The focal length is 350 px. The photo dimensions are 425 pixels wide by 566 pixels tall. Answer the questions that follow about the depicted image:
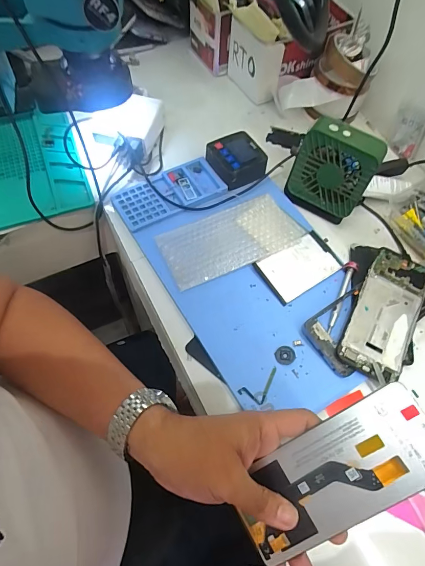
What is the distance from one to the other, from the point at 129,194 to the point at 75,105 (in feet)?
0.377

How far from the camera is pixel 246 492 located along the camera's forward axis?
237 mm

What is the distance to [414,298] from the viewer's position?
0.418 metres

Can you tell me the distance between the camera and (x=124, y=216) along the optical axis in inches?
18.61

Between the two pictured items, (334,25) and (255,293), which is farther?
(334,25)

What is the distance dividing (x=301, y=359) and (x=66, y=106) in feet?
1.345

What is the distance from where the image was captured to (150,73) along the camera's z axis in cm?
65.7

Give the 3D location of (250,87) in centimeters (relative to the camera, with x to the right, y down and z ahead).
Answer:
(6.6, -32.4, 61.9)

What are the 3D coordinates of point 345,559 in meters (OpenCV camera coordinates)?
(0.124, 0.257, 0.295)

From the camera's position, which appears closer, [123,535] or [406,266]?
[123,535]

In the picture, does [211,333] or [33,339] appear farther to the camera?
[211,333]

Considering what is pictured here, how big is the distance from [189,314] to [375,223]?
0.305 meters

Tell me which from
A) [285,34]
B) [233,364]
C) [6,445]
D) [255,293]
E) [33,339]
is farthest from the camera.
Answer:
[285,34]

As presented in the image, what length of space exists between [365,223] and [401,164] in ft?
0.344

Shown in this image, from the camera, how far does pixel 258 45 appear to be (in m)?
0.554

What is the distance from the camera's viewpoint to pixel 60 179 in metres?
0.512

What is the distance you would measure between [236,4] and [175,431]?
555 millimetres

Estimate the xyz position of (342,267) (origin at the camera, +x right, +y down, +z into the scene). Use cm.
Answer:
(16.8, -1.7, 44.6)

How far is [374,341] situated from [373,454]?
0.556 ft

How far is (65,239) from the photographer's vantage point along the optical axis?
1.689ft

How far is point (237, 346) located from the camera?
39.4 cm

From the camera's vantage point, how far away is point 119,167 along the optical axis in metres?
0.519

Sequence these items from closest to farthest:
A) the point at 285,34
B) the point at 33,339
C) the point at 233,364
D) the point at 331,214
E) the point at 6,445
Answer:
the point at 6,445
the point at 33,339
the point at 233,364
the point at 331,214
the point at 285,34
